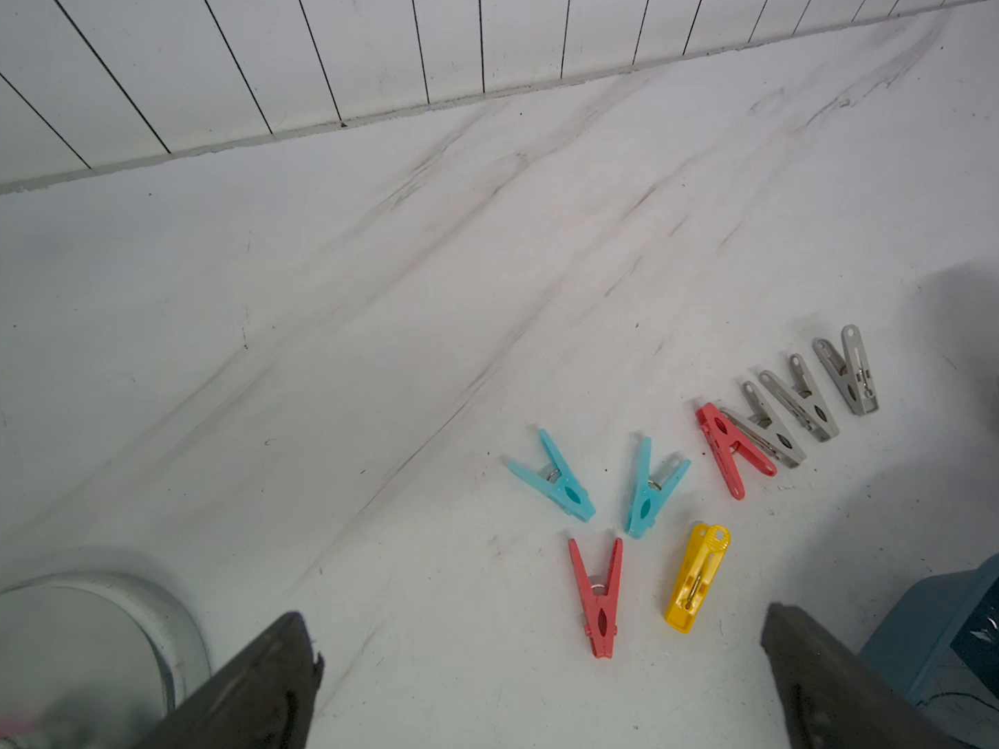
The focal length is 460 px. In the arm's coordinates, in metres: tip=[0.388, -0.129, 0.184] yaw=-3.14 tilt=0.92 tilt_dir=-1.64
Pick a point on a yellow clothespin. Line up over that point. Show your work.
Yellow clothespin: at (711, 540)
Spot straight below the gripper: (501, 611)
Offset right in the picture ~ 0.109 m
Offset up in the picture ~ 0.032 m
Picture right, in the arm's axes = (cos(yaw), sin(yaw)) = (cos(-3.14), sin(-3.14)) = (-1.000, -0.002)
Picture up, in the arm's axes = (-sin(yaw), cos(yaw)) = (0.002, -1.000)
Move = offset right * picture right + offset up * picture up = 0.109 * (-1.000, -0.002) + 0.032 * (0.002, -1.000) = (-0.109, -0.032) m
New position = tip + move = (0.388, -0.129) + (-0.109, -0.032) = (0.279, -0.161) m
Distance to move = sqrt((-0.109)**2 + (-0.032)**2) = 0.114 m
Lined up before moving (within 0.02 m)? 0.114 >= 0.02, so no
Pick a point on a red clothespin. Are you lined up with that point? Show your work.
Red clothespin: at (725, 439)
Spot straight below the gripper: (501, 611)
Offset right in the picture ~ 0.133 m
Offset up in the picture ~ 0.088 m
Picture right, in the arm's axes = (cos(yaw), sin(yaw)) = (cos(-3.14), sin(-3.14)) = (-1.000, -0.002)
Picture up, in the arm's axes = (-sin(yaw), cos(yaw)) = (0.002, -1.000)
Move = offset right * picture right + offset up * picture up = 0.133 * (-1.000, -0.002) + 0.088 * (0.002, -1.000) = (-0.133, -0.088) m
New position = tip + move = (0.388, -0.129) + (-0.133, -0.088) = (0.255, -0.217) m
Distance to move = sqrt((-0.133)**2 + (-0.088)**2) = 0.159 m
Lined up (within 0.02 m)? 0.159 >= 0.02, so no
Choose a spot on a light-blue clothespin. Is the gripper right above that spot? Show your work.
Light-blue clothespin: at (565, 491)
Spot straight below the gripper: (501, 611)
Offset right in the picture ~ 0.035 m
Offset up in the picture ~ 0.058 m
Picture right, in the arm's axes = (cos(yaw), sin(yaw)) = (cos(-3.14), sin(-3.14)) = (-1.000, -0.002)
Picture up, in the arm's axes = (-sin(yaw), cos(yaw)) = (0.002, -1.000)
Move = offset right * picture right + offset up * picture up = 0.035 * (-1.000, -0.002) + 0.058 * (0.002, -1.000) = (-0.035, -0.058) m
New position = tip + move = (0.388, -0.129) + (-0.035, -0.058) = (0.353, -0.187) m
Distance to move = sqrt((-0.035)**2 + (-0.058)**2) = 0.068 m
Lined up (within 0.02 m)? 0.068 >= 0.02, so no
